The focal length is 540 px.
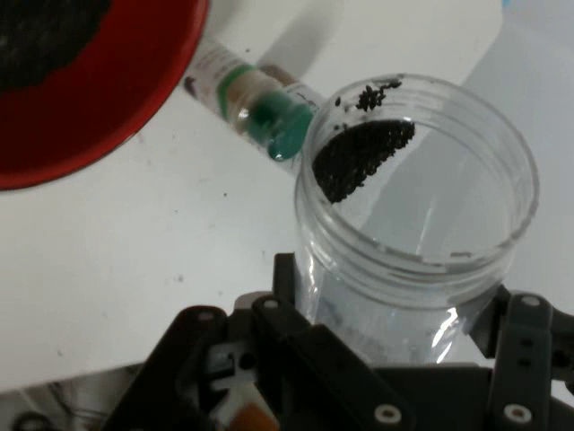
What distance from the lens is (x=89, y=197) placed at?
0.364 m

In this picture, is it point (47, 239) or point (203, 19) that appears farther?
point (47, 239)

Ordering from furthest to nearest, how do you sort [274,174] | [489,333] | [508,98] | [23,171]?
1. [508,98]
2. [274,174]
3. [23,171]
4. [489,333]

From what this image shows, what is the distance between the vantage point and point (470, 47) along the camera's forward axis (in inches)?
29.81

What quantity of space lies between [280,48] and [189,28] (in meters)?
0.177

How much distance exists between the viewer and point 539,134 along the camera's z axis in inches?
38.89

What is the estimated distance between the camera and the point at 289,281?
0.544 feet

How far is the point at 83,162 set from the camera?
25.6 cm

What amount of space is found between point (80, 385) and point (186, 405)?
1027 millimetres

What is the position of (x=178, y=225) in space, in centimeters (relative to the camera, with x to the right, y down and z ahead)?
(-9.4, 1.0, 46.7)

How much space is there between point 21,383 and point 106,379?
805mm

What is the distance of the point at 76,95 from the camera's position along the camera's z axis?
26.5cm

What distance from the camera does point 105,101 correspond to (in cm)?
26.6

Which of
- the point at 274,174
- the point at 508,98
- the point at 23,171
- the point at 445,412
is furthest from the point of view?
the point at 508,98

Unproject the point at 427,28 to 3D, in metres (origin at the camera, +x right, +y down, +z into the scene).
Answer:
(0.156, -0.209, 0.613)

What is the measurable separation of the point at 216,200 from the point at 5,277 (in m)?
0.190

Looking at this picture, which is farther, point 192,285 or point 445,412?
point 192,285

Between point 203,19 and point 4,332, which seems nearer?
point 203,19

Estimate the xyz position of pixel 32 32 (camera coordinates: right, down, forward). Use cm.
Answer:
(-10.9, -7.8, 23.3)

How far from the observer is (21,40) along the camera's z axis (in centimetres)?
23.2

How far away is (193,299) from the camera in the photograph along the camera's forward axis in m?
0.573

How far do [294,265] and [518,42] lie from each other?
96.5 centimetres

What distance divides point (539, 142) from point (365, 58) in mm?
583
